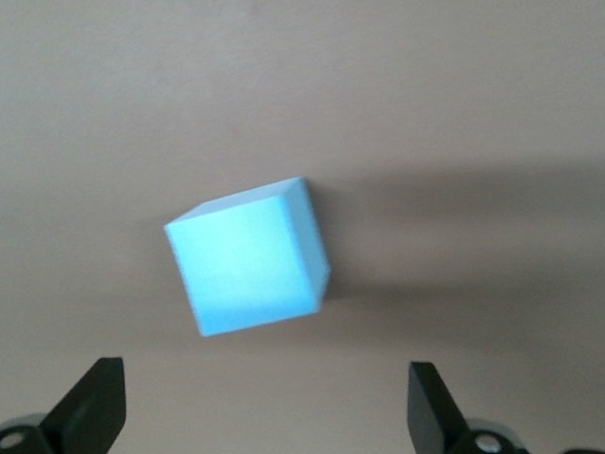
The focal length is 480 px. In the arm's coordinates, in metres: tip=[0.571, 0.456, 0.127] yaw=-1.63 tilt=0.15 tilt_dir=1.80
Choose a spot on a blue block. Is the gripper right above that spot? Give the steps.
Blue block: at (247, 248)
Where the gripper would land: (298, 299)
Error right in the image ≈ -0.023 m
Error up in the image ≈ 0.025 m
Image right, in the arm's axes = (cos(yaw), sin(yaw)) = (cos(-1.63), sin(-1.63)) = (-0.059, -0.998)
Image up, in the arm's axes = (-sin(yaw), cos(yaw)) = (0.998, -0.059)
Move = error right * image right + error up * image up = -0.023 * (-0.059, -0.998) + 0.025 * (0.998, -0.059) = (0.026, 0.021) m
Target = tip + move = (0.571, 0.456) + (0.026, 0.021) = (0.597, 0.477) m
Distance to move = sqrt(0.026^2 + 0.021^2) = 0.033 m
Lined up (within 0.02 m)? 0.033 >= 0.02, so no
